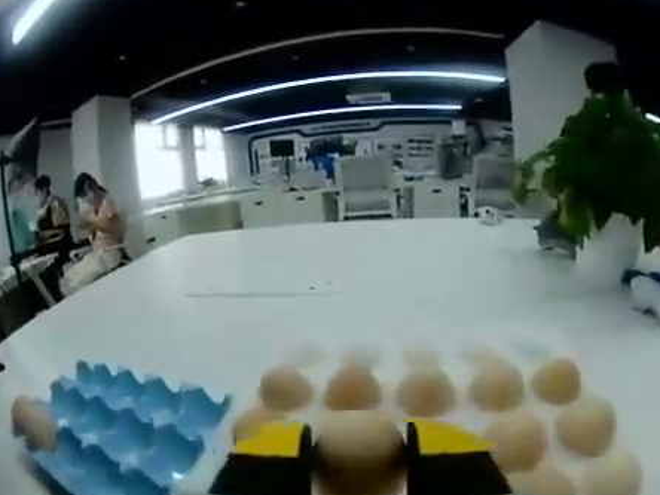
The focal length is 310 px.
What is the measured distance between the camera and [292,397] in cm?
20.2

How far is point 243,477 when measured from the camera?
0.061 m

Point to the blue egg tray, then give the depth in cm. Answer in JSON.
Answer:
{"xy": [124, 425], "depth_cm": 18.2}

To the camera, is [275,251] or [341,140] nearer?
[275,251]

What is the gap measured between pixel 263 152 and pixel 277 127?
619 millimetres

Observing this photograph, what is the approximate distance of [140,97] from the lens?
12.850ft

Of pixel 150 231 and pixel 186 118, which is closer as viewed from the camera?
pixel 150 231

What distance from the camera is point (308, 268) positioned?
612mm

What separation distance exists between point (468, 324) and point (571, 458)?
9.31 inches

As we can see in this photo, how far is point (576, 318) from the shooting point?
303 millimetres

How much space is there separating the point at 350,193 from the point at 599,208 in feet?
7.518

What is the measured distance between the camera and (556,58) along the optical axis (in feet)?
6.657

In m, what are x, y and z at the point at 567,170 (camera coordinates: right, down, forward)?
(0.372, -0.136, 0.383)

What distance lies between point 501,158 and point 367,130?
169.75 inches

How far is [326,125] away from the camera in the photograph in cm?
626.6

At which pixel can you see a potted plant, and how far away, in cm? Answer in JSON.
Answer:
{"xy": [617, 173], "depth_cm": 30.3}

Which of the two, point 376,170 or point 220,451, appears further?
point 376,170

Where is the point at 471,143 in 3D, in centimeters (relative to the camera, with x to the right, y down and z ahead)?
(306.5, -238.0, 614.0)

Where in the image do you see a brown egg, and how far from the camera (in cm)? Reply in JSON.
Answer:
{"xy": [358, 439], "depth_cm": 9.3}

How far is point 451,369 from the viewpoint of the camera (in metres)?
0.216
